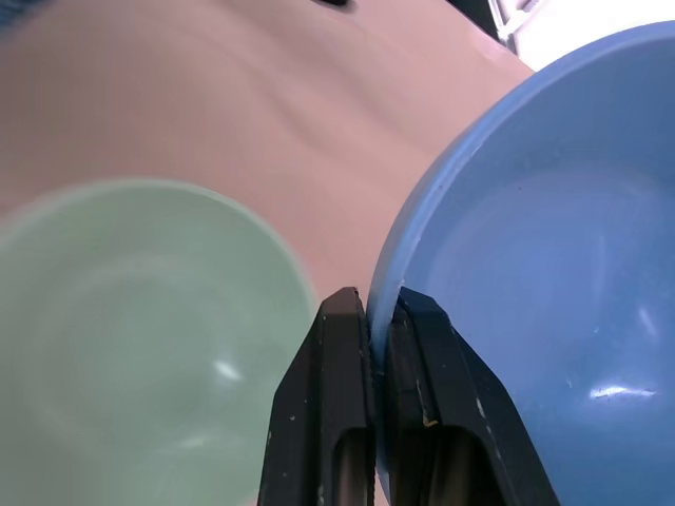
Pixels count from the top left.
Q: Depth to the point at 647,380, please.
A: 13.4 cm
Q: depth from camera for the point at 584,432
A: 12.9 cm
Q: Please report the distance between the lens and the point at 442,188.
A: 7.3 cm
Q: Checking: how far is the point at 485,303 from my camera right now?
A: 12.0 cm
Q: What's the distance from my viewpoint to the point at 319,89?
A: 36.2 cm
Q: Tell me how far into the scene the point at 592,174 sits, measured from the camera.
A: 11.8 cm
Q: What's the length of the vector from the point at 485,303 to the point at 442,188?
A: 5.9 cm
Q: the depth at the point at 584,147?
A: 11.2 cm
